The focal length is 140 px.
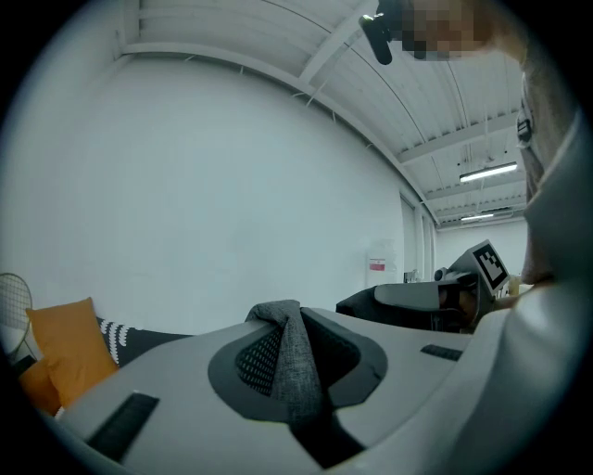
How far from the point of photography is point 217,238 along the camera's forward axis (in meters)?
0.695

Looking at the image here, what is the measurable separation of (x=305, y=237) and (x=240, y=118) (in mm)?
1026

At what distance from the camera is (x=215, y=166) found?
2.332ft

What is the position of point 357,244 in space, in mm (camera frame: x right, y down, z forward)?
(578, 58, 1291)

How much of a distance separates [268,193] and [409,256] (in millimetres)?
3143

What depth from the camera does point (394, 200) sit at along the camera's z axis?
6.363 feet

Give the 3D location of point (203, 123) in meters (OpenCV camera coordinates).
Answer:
(-0.623, -0.760, 0.664)

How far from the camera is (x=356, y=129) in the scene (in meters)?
1.525

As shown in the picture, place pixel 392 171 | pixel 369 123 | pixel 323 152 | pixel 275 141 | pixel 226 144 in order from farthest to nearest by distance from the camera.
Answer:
pixel 392 171 > pixel 369 123 > pixel 323 152 > pixel 275 141 > pixel 226 144

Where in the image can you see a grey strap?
[296, 361]

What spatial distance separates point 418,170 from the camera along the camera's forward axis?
2046mm

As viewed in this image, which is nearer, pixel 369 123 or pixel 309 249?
pixel 309 249

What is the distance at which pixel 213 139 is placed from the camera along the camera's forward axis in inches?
27.75

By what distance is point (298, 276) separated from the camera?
928 millimetres

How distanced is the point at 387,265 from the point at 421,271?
288.9 cm

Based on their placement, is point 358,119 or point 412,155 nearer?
point 358,119

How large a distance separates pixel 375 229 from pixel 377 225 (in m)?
0.074

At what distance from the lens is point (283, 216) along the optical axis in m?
0.919
